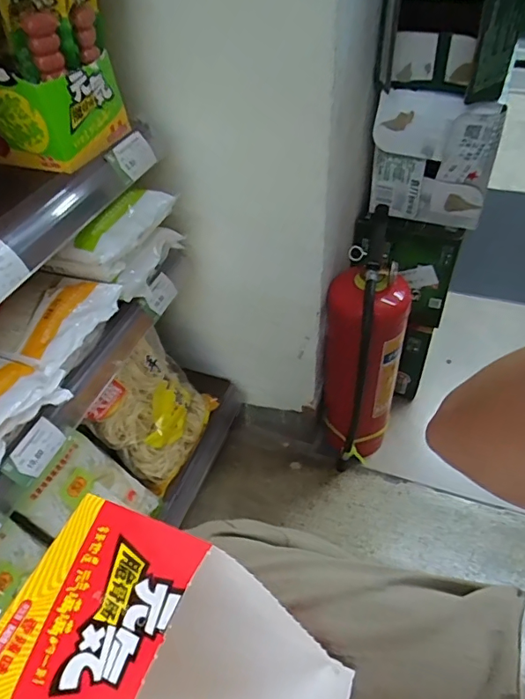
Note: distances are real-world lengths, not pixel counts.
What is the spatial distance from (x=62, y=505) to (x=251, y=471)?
44.4cm

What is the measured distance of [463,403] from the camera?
11.12 inches

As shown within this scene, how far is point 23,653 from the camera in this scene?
24.9 cm

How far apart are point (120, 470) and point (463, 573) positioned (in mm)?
618

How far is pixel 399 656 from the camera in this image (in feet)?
1.204

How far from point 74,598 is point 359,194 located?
76.7 centimetres

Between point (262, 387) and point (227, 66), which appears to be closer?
point (227, 66)

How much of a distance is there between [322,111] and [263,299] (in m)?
0.322

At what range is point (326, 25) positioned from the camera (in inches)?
21.73

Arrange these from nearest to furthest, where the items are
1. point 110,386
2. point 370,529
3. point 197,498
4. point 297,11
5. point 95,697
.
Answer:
1. point 95,697
2. point 297,11
3. point 110,386
4. point 370,529
5. point 197,498

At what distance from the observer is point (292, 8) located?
54.2 cm

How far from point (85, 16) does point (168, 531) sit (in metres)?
0.498

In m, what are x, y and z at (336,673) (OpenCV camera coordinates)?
(0.053, 0.233, 0.357)

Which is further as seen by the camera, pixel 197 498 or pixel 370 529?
pixel 197 498

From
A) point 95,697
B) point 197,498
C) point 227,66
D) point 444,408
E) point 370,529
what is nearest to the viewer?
point 95,697

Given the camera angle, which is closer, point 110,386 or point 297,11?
point 297,11

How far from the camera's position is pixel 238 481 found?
1.040 m

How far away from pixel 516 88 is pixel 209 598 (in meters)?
2.517

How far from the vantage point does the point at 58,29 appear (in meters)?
0.460

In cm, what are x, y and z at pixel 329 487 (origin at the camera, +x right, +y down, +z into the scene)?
(13.4, 27.8, 100.4)

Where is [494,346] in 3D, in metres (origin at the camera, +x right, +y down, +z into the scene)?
(0.634, -0.008, 1.360)

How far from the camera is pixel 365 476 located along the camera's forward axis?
1015 mm

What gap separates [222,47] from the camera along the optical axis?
66.1 centimetres
